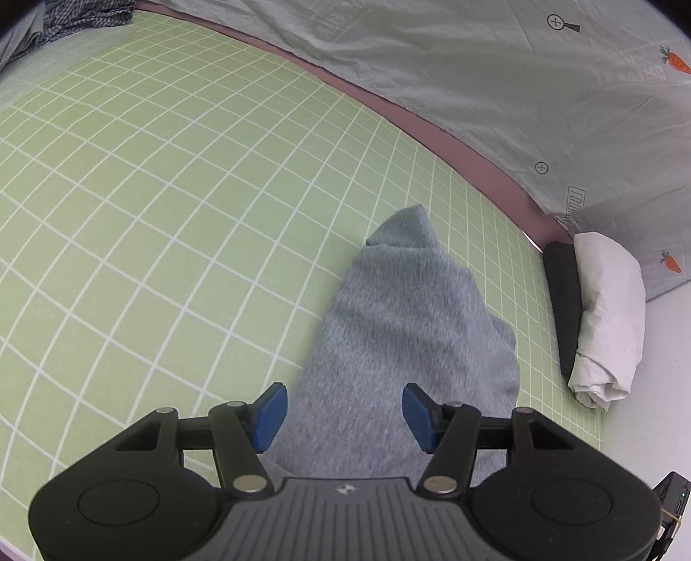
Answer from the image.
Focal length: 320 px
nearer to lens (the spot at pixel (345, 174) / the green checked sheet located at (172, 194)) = green checked sheet located at (172, 194)
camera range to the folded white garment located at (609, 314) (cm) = 43
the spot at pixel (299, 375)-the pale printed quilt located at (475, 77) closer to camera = spot at pixel (299, 375)
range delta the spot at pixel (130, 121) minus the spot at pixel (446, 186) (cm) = -24
